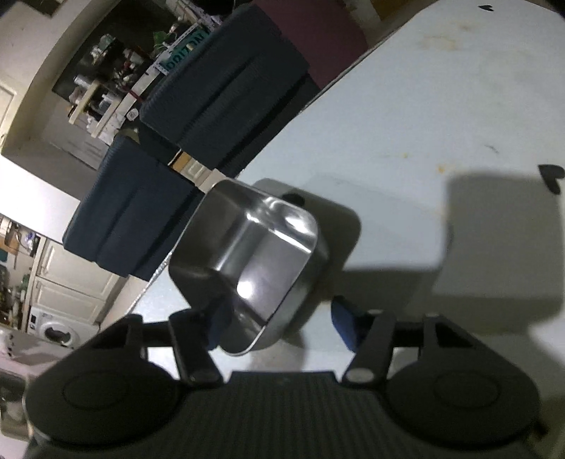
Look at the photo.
depth of the spot at pixel (299,101)
(in cm) Just the number.
63.8
Locate a white table and estimate the distance from the camera (cm).
(423,117), 19.0 centimeters
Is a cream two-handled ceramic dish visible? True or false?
false
Is the distance from the camera to the spot at pixel (87,172) smaller than the distance from the camera to the spot at pixel (321,280)? True or false?
false
